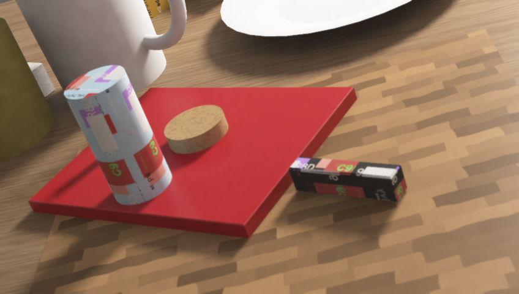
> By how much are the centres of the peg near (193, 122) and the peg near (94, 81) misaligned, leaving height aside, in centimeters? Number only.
5
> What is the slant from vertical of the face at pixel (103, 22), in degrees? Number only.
1
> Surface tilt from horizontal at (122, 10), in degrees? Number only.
88
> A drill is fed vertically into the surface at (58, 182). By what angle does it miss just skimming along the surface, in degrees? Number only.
90
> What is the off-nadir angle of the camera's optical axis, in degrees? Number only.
61
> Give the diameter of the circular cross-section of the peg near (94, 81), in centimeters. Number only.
3
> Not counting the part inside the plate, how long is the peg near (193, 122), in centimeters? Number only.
1
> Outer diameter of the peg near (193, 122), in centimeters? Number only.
3
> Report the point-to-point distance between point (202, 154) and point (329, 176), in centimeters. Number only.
9
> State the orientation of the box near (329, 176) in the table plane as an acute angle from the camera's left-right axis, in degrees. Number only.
33
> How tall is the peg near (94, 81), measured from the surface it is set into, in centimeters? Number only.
6
